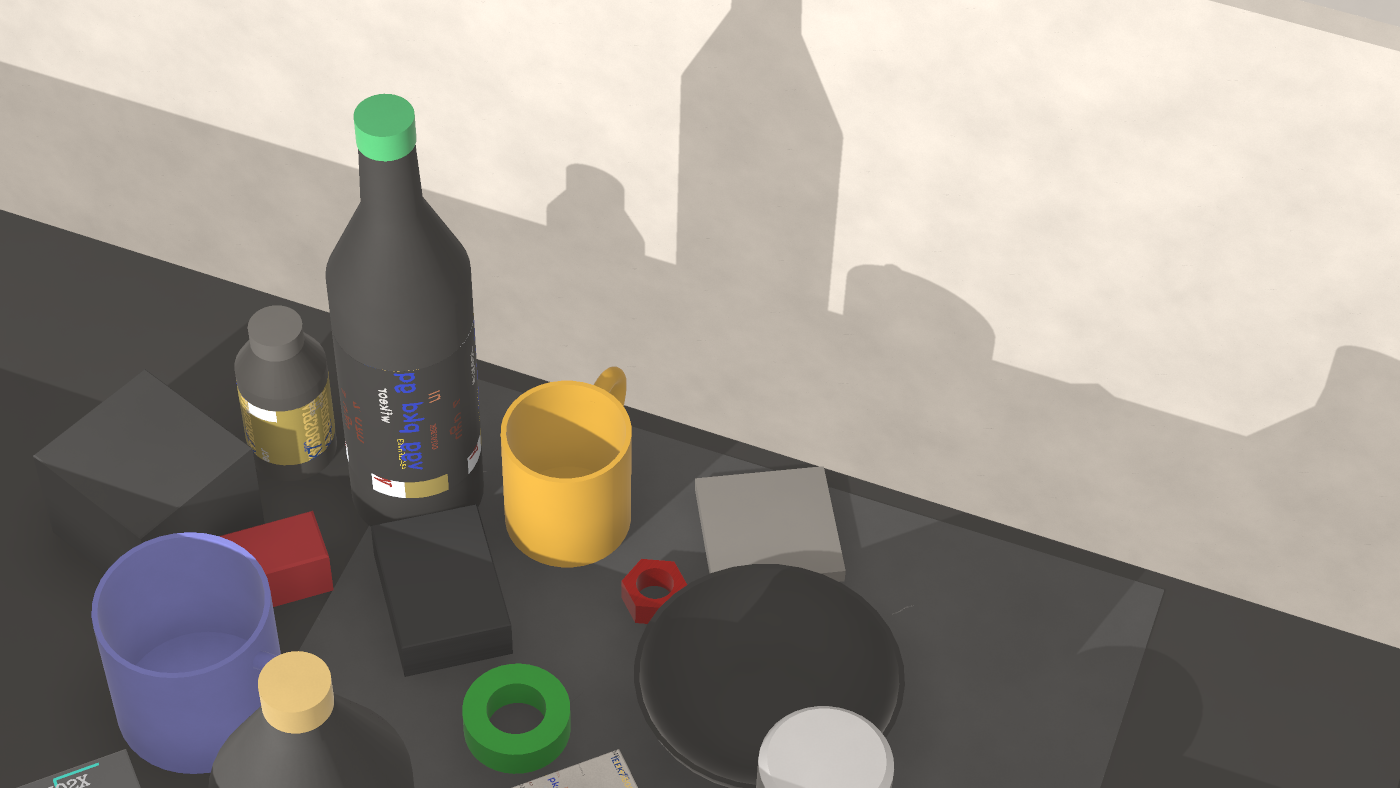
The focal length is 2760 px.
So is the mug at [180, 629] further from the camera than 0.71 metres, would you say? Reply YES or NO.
YES.

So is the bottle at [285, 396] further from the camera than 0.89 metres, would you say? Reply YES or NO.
YES.

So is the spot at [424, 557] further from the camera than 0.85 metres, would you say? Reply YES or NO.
YES.

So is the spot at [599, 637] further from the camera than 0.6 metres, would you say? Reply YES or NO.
YES.

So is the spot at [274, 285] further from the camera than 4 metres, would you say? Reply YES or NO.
NO.

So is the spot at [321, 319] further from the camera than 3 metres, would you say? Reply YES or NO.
NO.

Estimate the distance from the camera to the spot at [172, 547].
Approx. 1.45 metres.

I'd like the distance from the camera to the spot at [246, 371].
Approx. 1.53 metres.

